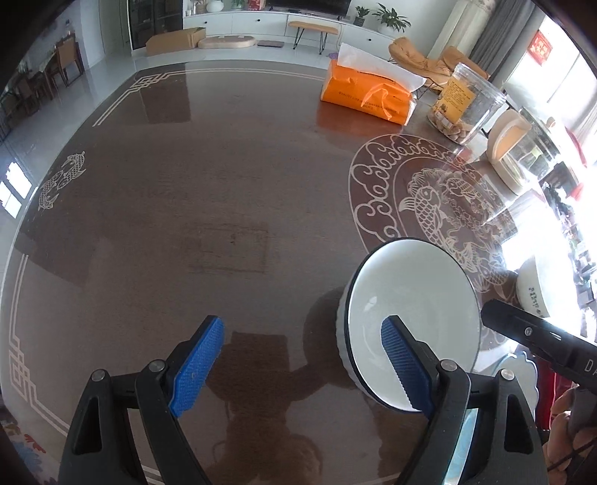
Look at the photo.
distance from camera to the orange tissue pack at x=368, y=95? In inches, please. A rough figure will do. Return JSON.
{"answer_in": 11}

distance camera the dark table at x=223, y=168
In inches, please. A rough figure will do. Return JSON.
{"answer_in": 8}

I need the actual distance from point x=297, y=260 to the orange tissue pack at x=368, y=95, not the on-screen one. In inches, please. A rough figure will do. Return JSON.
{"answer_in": 11}

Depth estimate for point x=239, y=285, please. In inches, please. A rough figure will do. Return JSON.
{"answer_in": 7}

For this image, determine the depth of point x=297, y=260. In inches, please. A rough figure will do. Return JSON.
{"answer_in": 7}

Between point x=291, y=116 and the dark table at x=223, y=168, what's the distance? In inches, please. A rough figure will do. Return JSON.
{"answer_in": 5}

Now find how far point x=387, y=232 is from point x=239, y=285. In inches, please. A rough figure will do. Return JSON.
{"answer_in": 6}

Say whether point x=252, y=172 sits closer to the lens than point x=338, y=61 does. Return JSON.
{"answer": true}

